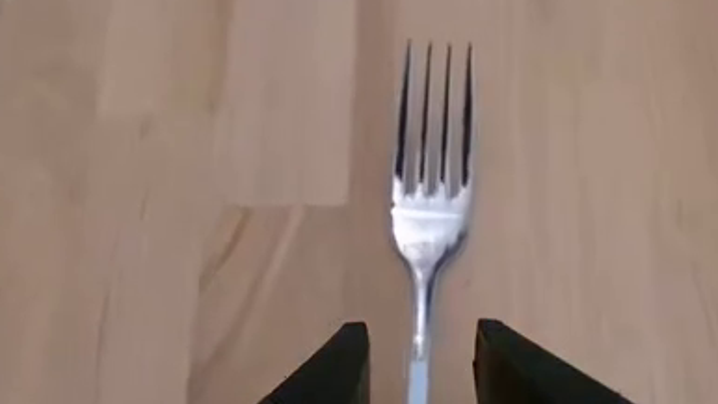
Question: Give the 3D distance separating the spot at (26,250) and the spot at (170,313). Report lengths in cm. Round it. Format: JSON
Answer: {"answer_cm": 5}

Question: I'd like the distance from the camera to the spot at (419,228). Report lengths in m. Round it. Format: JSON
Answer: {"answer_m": 0.18}

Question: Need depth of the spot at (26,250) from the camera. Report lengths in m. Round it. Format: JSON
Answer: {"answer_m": 0.20}

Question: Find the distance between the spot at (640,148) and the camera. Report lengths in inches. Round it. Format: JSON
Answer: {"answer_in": 8}

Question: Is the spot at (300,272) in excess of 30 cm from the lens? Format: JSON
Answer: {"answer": false}

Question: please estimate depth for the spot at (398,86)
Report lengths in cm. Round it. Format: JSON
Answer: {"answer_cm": 21}

